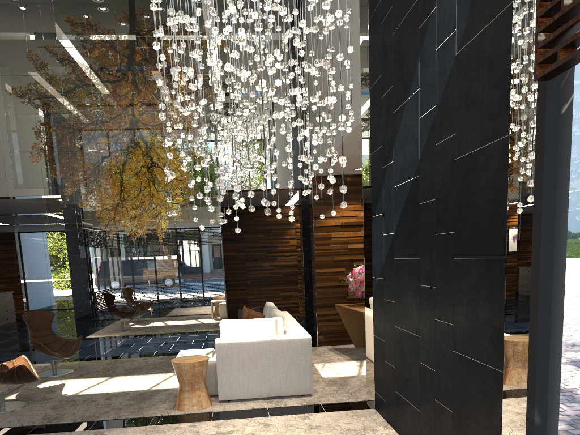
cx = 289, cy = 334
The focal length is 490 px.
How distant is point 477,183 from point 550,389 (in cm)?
114

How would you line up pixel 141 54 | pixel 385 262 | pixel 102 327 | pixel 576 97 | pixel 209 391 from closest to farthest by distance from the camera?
1. pixel 576 97
2. pixel 385 262
3. pixel 209 391
4. pixel 141 54
5. pixel 102 327

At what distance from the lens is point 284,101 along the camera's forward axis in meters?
2.64

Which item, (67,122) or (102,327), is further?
(102,327)

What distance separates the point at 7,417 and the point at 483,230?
4.90 m

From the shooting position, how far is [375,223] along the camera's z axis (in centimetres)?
445

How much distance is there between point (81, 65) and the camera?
7652 mm

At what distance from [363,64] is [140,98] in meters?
4.68

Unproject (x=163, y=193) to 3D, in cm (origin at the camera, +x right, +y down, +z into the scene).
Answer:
(-209, -233, 807)

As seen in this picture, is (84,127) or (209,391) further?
(84,127)

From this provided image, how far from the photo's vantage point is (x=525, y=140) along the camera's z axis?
6.93 ft

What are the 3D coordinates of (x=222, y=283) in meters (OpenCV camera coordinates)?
(-1.29, -0.98, 9.31)

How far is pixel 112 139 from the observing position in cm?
786

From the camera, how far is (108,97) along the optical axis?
7.76 meters

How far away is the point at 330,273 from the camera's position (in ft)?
26.6

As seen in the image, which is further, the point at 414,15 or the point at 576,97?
the point at 414,15

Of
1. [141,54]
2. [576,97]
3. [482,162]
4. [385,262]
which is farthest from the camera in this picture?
[141,54]

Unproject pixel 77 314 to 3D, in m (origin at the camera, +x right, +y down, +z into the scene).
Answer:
(-3.97, -0.38, 9.10)

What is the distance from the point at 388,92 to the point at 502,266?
2212mm

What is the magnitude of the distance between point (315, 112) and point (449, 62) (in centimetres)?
469

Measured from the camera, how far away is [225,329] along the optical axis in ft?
17.6

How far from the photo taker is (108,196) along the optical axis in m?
7.98

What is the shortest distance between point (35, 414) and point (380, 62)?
186 inches
